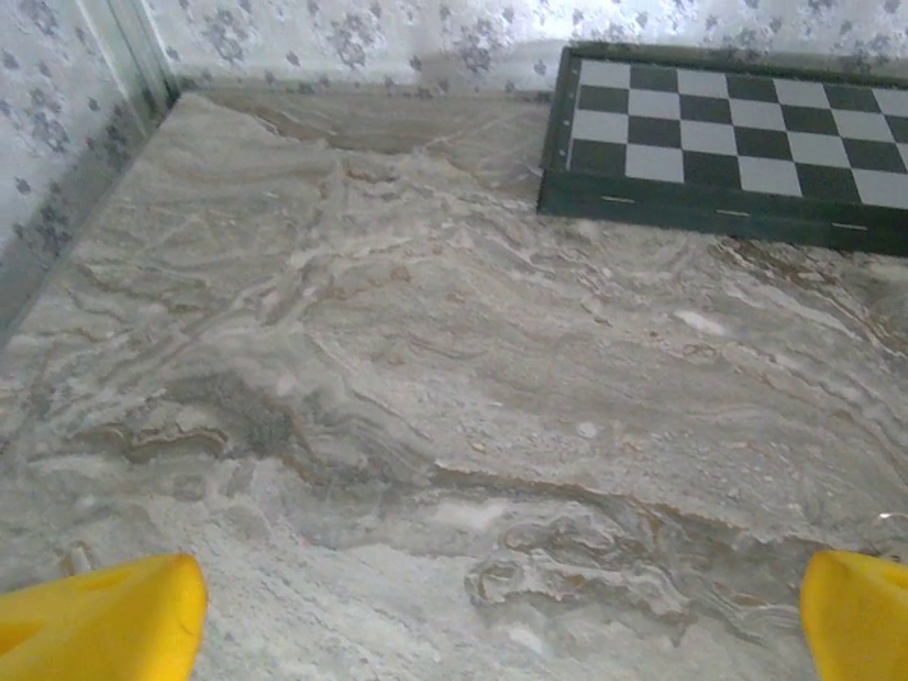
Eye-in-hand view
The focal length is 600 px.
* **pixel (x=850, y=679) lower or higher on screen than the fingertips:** lower
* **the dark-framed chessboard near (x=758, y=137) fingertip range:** 44.9 centimeters
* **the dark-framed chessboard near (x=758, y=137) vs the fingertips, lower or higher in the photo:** higher
